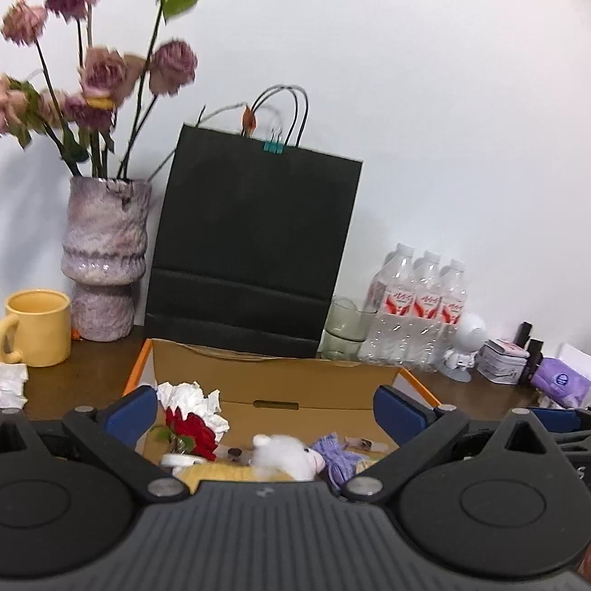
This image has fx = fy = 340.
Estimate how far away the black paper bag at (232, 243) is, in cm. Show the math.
Physical span ≈ 24.9 cm
Edge pixels: (158, 228), (340, 266)
Apparent span = √((340 - 158)² + (266 - 228)²) = 186 px
Depth = focal length · physical span / apparent span = 340 · 24.9 / 186 = 45.5 cm
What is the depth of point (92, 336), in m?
0.46
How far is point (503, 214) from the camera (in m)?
0.58
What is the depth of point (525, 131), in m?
0.52
